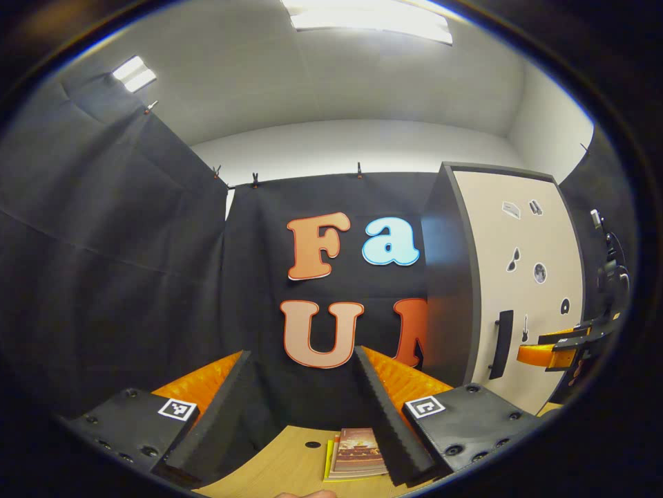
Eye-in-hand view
Along the camera's viewing axis, the spot at pixel 472,299 is 332 millimetres out.
In the comparison between the spot at pixel 311,130 and the spot at pixel 397,237, the closer to the camera is the spot at pixel 397,237.
The front-to-back separation from the spot at pixel 140,135 back to the spot at pixel 199,116 is 1001 millimetres.
The spot at pixel 349,205 appears at a camera distance of 986 millimetres.
Seen from the camera, the spot at pixel 304,144 lies at a depth of 1629 millimetres.
